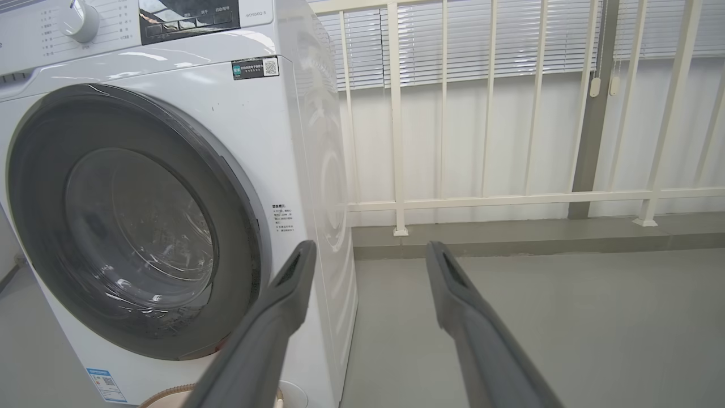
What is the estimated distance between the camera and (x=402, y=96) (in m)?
1.32

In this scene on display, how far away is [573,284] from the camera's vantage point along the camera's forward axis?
1.00 meters

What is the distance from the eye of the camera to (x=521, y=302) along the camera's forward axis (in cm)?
93.5

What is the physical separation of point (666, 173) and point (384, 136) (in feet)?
4.33

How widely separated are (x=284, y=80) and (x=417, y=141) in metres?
1.10

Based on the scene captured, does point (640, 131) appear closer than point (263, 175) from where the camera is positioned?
No

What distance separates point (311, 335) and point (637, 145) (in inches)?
63.70

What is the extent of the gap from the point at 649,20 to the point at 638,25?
6.7 centimetres

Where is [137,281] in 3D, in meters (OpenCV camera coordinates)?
(-0.450, 0.112, 0.553)

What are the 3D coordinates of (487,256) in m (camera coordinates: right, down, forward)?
(0.578, 0.138, 1.262)

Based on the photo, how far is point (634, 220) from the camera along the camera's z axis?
1.31m

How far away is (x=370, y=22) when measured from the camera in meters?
1.21

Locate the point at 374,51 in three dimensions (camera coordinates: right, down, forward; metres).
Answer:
(0.061, -0.788, 1.248)

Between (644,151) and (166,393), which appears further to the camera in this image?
(644,151)

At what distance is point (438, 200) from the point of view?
1.35 meters

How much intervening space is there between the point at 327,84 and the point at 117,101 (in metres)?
0.39

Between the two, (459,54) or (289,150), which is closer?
(289,150)

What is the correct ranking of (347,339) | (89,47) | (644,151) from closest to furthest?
(89,47)
(347,339)
(644,151)

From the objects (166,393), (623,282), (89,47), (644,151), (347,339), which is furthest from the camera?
(644,151)

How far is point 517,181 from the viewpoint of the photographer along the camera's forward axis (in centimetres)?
133.0

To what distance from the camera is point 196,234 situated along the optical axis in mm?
505

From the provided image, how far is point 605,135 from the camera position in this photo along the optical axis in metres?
1.21

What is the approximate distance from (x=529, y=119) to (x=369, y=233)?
0.91 metres
